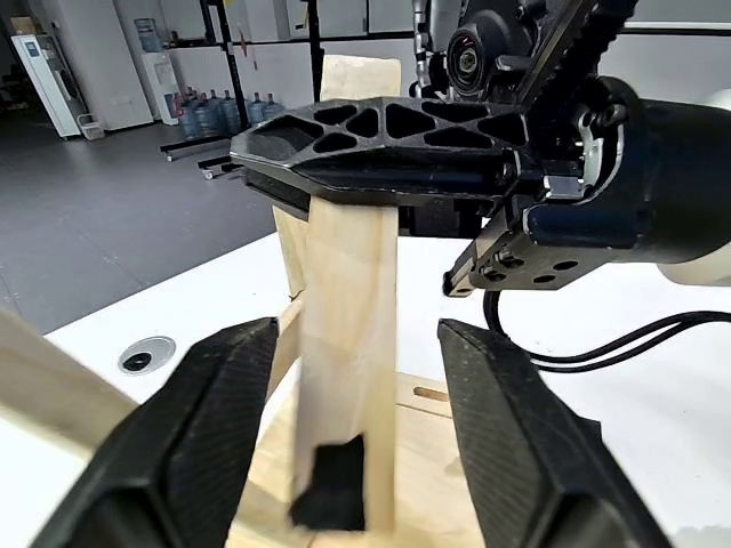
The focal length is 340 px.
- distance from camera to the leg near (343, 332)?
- ~0.101 m.
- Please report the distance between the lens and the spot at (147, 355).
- ~0.384 m.
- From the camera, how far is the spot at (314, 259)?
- ~0.106 m.
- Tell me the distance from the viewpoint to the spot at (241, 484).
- ~0.076 m.
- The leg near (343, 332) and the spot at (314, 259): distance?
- ~0.024 m.
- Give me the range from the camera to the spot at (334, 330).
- ~0.101 m.
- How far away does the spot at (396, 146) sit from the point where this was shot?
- ~0.097 m.
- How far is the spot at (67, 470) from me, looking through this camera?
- ~0.285 m.
